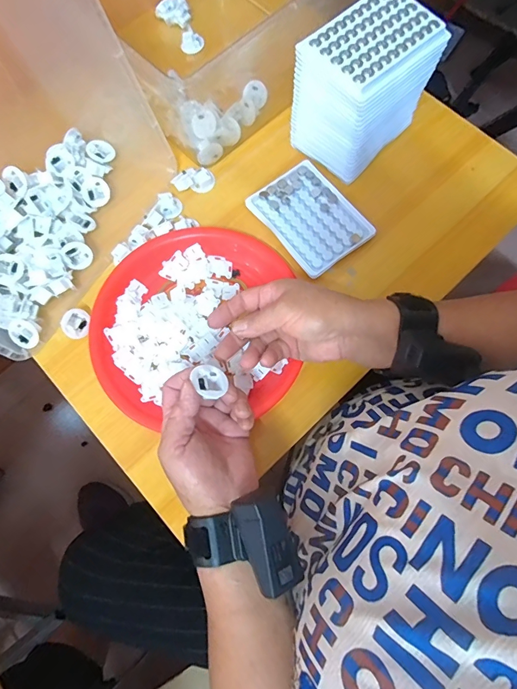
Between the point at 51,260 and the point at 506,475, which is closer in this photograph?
the point at 506,475

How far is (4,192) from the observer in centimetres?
45.8

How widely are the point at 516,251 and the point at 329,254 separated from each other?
79.9 centimetres

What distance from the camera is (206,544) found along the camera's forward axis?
0.301 m

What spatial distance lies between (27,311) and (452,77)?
126.9 centimetres

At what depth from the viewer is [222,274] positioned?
0.466 meters

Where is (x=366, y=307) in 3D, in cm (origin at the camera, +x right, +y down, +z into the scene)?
(9.2, -3.1, 34.2)

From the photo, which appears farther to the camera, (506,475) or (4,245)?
(4,245)

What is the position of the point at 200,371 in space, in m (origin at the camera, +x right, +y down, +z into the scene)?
(-0.049, 0.023, 0.341)

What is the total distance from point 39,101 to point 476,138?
53.6 centimetres

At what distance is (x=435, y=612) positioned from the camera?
0.616 ft

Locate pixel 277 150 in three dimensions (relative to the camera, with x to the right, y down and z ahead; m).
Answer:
(0.025, -0.254, 0.521)

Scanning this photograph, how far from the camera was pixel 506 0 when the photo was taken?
109.7 centimetres

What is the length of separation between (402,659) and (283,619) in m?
0.141

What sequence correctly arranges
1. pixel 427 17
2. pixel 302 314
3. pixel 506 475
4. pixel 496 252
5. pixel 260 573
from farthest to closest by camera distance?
1. pixel 496 252
2. pixel 427 17
3. pixel 302 314
4. pixel 260 573
5. pixel 506 475

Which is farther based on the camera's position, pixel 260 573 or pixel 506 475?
pixel 260 573

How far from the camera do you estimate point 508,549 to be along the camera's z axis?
184mm

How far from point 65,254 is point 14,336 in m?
0.107

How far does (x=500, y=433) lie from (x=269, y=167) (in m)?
0.428

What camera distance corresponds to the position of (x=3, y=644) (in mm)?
821

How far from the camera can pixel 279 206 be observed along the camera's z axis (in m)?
0.480

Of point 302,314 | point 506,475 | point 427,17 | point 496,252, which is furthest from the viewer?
point 496,252

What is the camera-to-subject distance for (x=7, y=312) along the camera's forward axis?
17.01 inches
